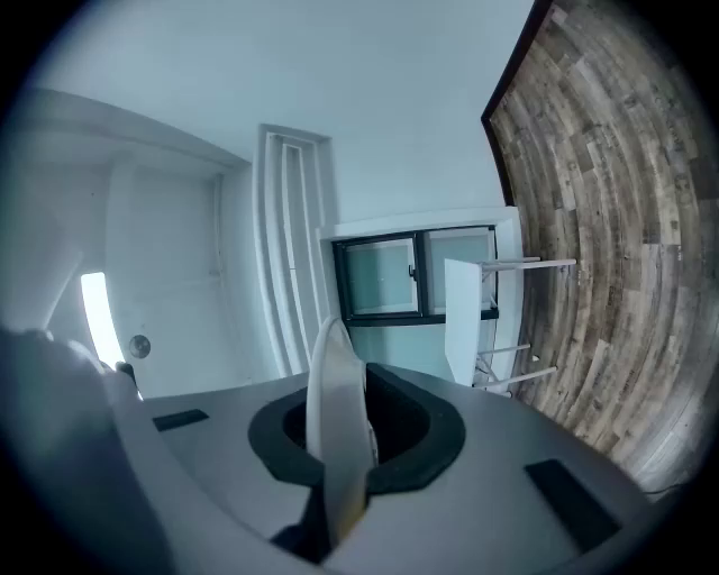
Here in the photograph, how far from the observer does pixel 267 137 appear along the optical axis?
1008 mm

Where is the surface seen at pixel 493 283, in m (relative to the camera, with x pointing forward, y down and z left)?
(1.435, -0.002, -1.305)

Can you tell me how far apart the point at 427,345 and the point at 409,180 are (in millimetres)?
1580

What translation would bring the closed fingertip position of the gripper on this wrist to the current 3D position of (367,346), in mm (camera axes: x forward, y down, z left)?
(1712, 645, -75)

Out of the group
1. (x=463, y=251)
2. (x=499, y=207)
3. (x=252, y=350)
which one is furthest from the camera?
(x=252, y=350)

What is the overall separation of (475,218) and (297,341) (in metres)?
1.746

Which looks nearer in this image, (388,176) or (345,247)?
(388,176)

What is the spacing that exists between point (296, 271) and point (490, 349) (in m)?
2.118

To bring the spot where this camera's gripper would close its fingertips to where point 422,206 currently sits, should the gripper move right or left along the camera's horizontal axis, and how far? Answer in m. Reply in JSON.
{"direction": "right", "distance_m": 0.488}

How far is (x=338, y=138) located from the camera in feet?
4.088

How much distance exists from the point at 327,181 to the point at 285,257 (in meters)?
0.763

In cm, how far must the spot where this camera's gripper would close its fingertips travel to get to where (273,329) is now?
118.7

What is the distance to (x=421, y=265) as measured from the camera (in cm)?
154.2

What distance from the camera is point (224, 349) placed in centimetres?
157.2

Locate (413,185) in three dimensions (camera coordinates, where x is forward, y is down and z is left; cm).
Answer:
(120.9, -77.8, -41.4)

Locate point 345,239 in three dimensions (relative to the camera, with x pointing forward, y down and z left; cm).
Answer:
(162.3, -43.0, 16.0)

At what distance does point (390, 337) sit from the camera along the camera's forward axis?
1742mm

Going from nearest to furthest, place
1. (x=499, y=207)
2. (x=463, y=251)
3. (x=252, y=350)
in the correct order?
1. (x=499, y=207)
2. (x=463, y=251)
3. (x=252, y=350)

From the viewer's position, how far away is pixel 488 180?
105.9cm

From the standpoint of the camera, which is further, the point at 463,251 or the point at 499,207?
the point at 463,251

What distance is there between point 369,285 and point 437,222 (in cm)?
88.4

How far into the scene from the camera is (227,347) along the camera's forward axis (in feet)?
5.312

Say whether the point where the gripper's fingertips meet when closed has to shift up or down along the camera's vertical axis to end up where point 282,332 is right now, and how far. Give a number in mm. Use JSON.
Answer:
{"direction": "down", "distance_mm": 309}

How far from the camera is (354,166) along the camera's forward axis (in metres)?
1.275

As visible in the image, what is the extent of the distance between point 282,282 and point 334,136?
4.517 feet

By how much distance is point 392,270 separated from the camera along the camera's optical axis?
1.654m

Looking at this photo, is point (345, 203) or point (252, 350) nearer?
point (345, 203)
